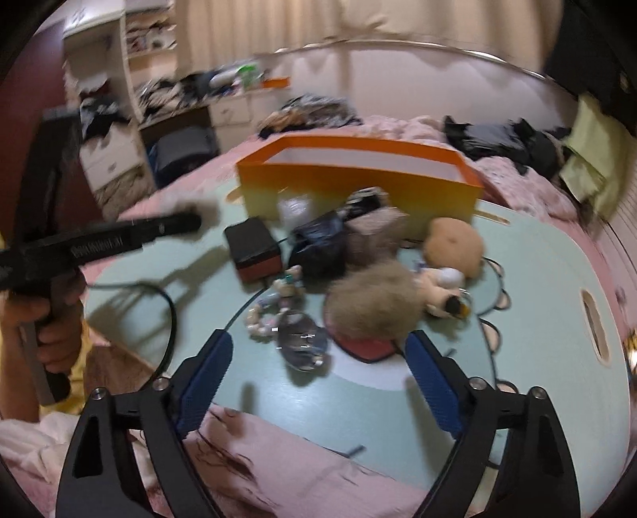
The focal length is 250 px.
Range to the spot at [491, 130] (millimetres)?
782 millimetres.
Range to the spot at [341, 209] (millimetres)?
179 millimetres.
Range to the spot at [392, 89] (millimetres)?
1078 millimetres.
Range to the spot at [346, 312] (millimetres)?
128 millimetres.
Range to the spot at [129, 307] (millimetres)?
178 millimetres.
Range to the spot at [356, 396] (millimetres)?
122 millimetres.
